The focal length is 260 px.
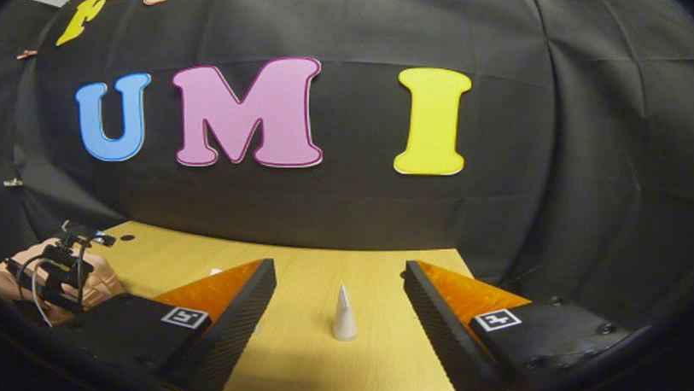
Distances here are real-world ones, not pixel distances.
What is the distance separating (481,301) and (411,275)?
4.9cm

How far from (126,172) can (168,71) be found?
38.8 cm

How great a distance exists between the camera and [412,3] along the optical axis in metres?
0.403

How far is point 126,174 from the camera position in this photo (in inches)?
22.71

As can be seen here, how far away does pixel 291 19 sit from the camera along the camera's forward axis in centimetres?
42.6

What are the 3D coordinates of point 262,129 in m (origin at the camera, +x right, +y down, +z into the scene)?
(-0.186, -0.163, 0.533)

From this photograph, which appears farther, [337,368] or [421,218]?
[421,218]

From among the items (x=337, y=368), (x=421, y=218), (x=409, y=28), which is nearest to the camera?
(x=337, y=368)

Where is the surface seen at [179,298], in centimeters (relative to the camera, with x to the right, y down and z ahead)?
(-7.2, 5.4, 8.5)

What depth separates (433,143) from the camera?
54.9 cm

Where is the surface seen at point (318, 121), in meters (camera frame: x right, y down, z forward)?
(-0.060, -0.178, 0.531)

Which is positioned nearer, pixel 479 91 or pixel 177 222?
pixel 479 91

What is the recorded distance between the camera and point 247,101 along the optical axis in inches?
19.86

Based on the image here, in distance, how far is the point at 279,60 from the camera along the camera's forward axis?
0.466 meters

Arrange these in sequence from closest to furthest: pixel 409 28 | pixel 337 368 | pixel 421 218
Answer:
pixel 337 368 → pixel 409 28 → pixel 421 218

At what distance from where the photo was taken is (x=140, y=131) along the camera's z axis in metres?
0.520

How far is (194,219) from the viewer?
0.654 meters

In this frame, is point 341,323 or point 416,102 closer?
point 341,323

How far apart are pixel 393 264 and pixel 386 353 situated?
31.4cm

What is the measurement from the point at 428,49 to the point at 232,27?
1.499 feet

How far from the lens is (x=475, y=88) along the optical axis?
0.485 meters

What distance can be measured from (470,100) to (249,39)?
1.732 feet

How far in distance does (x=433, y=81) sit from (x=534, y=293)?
2.395 feet
